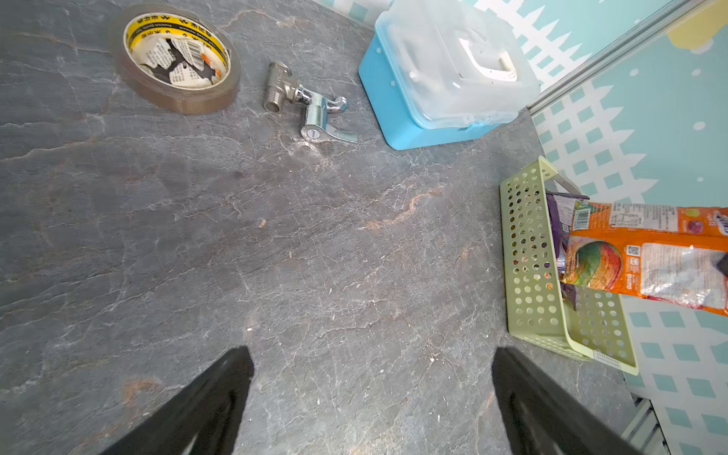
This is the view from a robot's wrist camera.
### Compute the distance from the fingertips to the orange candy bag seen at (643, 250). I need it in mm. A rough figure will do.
Close to 441mm.

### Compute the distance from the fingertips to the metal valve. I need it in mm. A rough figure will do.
Close to 286mm.

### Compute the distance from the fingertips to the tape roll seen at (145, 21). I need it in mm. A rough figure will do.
Close to 332mm.

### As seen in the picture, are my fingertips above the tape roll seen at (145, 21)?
No.

